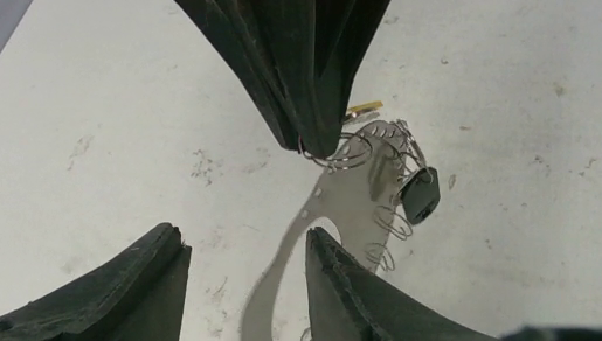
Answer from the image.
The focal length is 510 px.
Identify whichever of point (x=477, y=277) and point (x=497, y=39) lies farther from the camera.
Point (x=497, y=39).
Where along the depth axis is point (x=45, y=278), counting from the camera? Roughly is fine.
41 cm.
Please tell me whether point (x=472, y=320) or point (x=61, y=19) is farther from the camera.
Point (x=61, y=19).
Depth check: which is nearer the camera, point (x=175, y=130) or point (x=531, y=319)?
Point (x=531, y=319).
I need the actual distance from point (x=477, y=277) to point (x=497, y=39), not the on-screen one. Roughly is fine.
19 cm.
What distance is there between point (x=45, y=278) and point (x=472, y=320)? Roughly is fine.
33 cm.
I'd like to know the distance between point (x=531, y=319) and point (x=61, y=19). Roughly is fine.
58 cm.
